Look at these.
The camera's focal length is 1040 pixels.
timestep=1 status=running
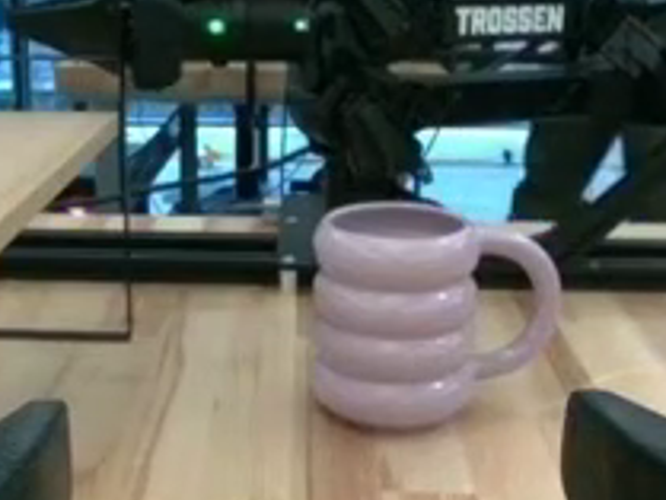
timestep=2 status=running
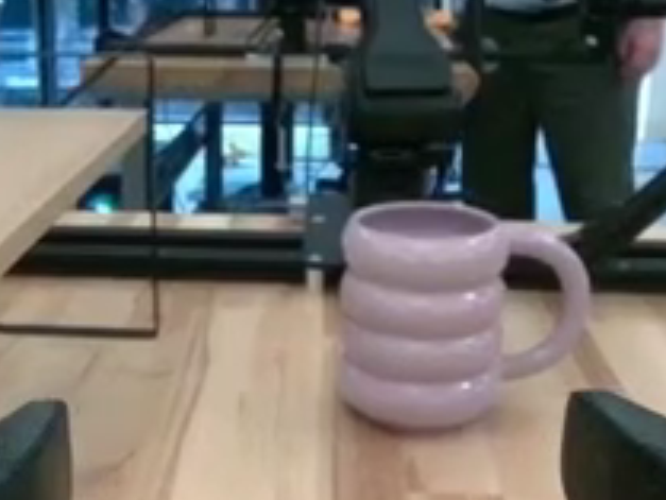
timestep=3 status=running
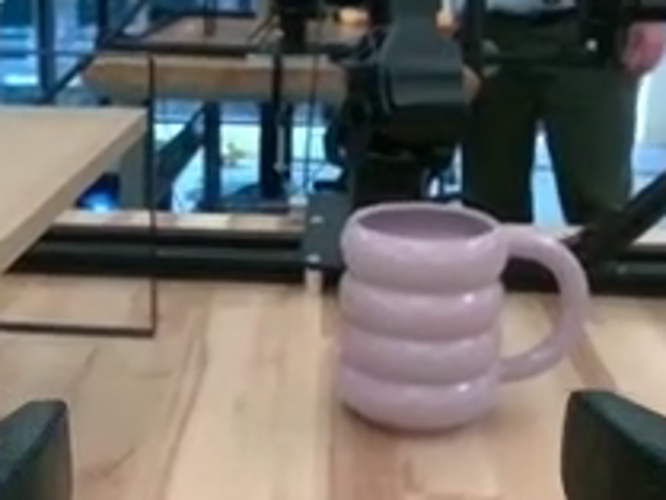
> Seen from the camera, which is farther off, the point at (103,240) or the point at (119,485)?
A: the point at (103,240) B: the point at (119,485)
A: the point at (103,240)
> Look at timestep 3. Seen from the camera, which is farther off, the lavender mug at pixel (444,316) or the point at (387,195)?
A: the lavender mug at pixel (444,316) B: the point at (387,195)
B: the point at (387,195)
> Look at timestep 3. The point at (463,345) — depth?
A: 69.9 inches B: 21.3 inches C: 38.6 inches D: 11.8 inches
B: 21.3 inches
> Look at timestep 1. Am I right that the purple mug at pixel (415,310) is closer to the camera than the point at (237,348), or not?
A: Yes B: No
A: Yes
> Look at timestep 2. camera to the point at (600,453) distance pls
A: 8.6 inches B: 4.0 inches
B: 4.0 inches
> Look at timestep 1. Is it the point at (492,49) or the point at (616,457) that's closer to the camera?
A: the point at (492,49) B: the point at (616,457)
B: the point at (616,457)
